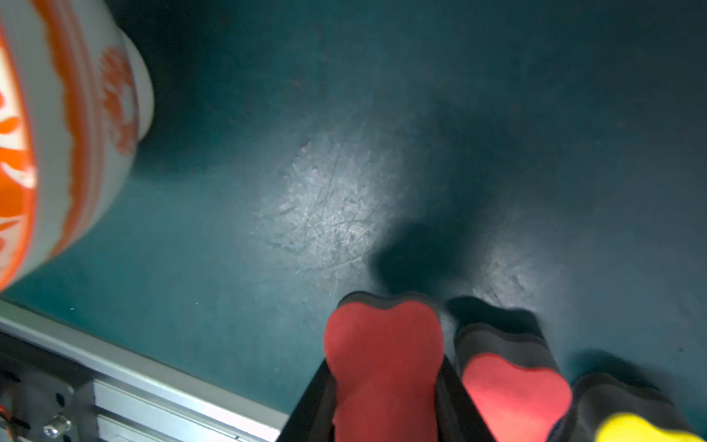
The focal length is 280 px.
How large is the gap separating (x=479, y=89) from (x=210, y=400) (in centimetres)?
19.5

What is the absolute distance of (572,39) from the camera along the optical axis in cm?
8.1

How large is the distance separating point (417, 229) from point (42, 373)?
220 mm

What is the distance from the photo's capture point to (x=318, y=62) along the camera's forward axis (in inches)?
3.97

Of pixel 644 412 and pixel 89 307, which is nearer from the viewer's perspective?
pixel 644 412

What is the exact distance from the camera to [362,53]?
96 millimetres

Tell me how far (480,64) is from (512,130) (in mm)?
23

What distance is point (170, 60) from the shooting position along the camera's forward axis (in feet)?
0.374

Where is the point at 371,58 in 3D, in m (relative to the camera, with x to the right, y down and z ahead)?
(0.006, -0.053, 0.096)

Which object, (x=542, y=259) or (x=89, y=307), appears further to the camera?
(x=89, y=307)

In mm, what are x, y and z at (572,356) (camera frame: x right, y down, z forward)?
(90, 52, 110)

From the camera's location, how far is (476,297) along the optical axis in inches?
4.41

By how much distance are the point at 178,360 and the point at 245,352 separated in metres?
0.045

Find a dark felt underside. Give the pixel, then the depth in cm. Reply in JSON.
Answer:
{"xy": [382, 335], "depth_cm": 7.9}

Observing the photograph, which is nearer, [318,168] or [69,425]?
[318,168]

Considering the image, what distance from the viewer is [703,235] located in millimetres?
87

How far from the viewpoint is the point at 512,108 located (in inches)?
3.54

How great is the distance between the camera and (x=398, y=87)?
97 millimetres
